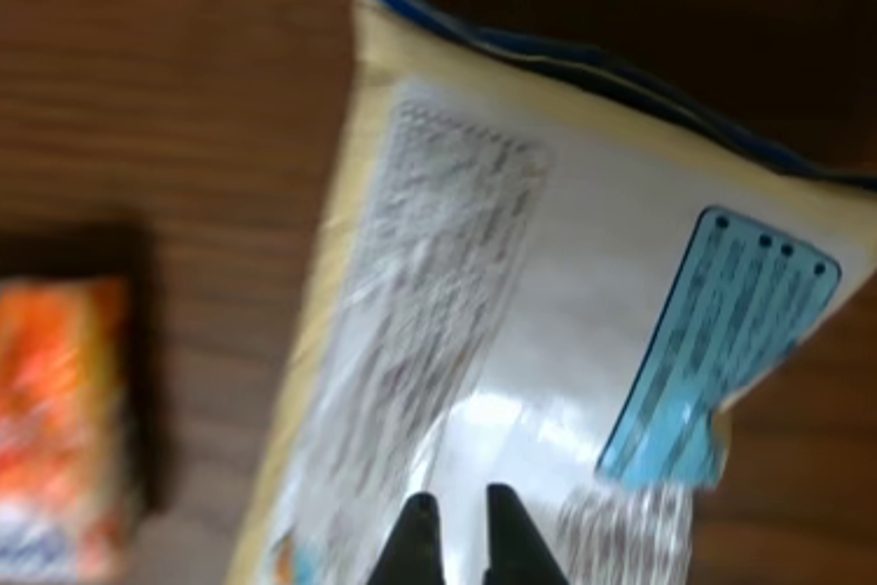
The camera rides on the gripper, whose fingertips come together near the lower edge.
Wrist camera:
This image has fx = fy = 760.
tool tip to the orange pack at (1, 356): 13 centimetres
